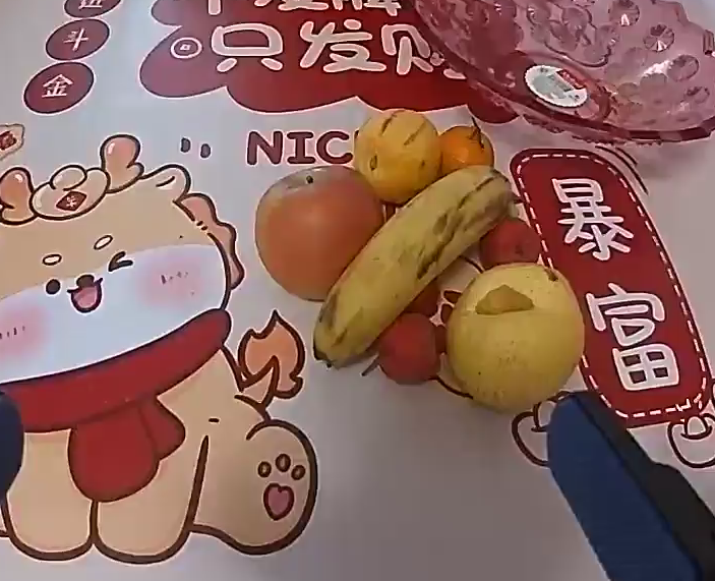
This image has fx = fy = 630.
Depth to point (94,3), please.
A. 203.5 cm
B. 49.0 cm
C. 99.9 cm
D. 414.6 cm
B
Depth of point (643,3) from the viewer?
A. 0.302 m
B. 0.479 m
B
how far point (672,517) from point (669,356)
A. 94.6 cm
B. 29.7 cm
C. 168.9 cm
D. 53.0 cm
B
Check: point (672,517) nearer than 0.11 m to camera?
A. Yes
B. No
A
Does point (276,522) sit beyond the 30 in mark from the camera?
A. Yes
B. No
B
